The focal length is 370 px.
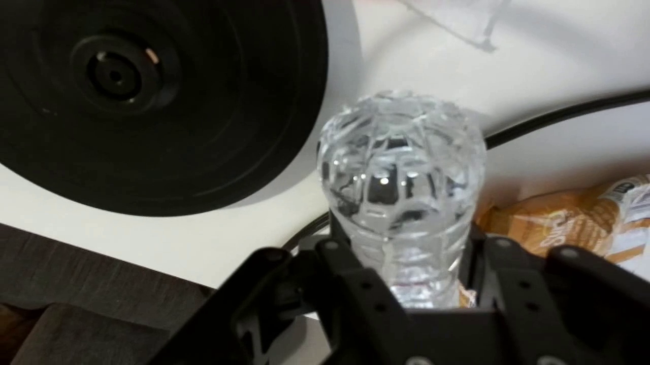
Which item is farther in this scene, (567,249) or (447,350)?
(567,249)

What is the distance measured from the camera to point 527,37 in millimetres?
167

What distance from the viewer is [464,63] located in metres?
0.171

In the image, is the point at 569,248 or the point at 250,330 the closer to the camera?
the point at 250,330

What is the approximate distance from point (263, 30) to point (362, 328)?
108 mm

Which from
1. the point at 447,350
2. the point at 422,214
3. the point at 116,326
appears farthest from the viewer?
the point at 116,326

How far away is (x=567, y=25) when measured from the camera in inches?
6.54

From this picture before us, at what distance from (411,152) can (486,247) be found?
4.1cm

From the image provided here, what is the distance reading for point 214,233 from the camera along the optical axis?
0.687 feet

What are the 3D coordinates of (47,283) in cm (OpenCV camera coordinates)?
(-46.8, 16.6, 62.3)

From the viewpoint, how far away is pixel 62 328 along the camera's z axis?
0.655m

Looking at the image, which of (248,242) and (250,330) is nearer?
(250,330)

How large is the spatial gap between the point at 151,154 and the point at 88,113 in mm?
27

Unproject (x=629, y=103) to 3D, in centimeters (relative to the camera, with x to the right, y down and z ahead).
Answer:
(15.6, -4.2, 19.2)

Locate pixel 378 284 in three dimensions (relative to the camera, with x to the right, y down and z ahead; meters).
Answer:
(0.013, 0.026, 0.098)

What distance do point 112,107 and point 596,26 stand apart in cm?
20.4

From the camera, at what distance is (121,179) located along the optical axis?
0.535ft

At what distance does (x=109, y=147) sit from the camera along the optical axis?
15.3 cm

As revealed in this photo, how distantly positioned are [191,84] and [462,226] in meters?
0.117

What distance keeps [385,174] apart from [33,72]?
0.131m

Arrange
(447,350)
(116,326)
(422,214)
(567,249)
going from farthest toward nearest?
(116,326), (422,214), (567,249), (447,350)

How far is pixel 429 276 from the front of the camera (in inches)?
6.30

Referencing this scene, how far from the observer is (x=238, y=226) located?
209 mm
